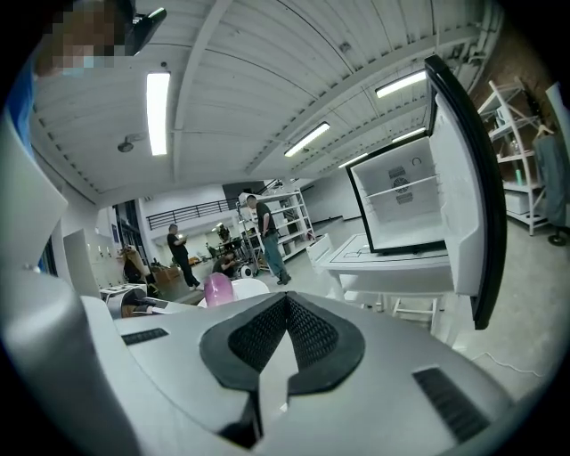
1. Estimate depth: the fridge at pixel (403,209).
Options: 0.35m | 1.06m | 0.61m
0.61m
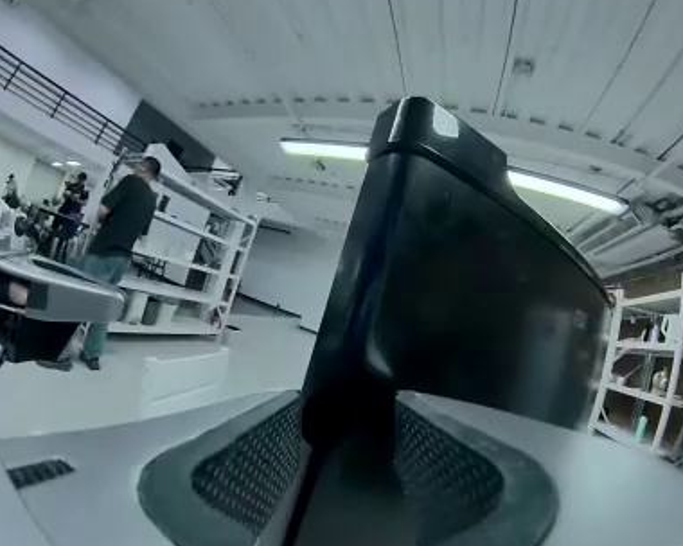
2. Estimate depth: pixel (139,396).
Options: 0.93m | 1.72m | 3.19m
1.72m
